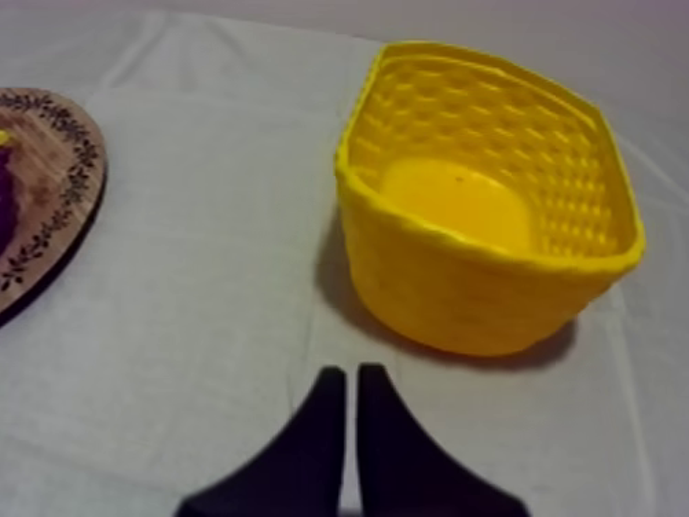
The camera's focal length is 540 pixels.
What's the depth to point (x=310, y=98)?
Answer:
Around 481 mm.
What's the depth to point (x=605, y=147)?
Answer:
Around 341 mm.
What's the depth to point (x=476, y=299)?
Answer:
Around 263 mm.
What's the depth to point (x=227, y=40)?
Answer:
Around 539 mm.
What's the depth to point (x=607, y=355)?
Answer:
Around 334 mm.
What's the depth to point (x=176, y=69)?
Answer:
Around 486 mm.
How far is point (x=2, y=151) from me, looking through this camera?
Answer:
Around 331 mm.
